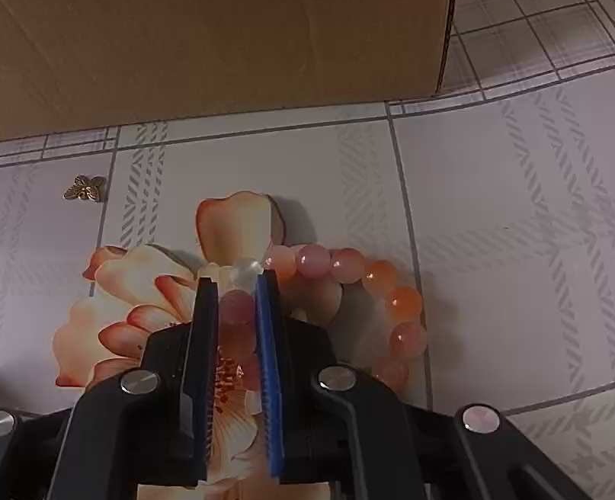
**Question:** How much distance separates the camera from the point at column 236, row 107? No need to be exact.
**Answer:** The point at column 236, row 107 sits about 0.15 meters away.

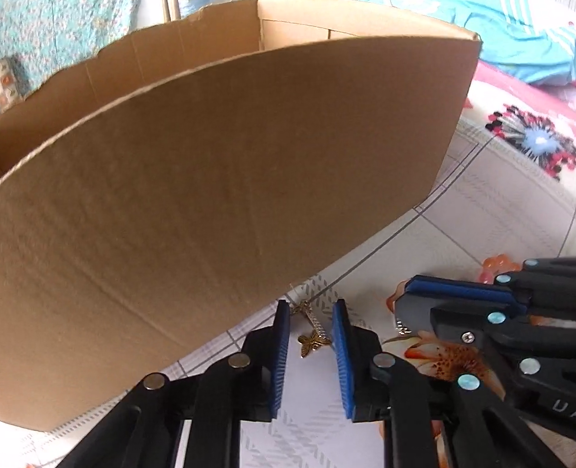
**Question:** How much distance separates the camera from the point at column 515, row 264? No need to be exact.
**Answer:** The point at column 515, row 264 sits about 0.13 meters away.

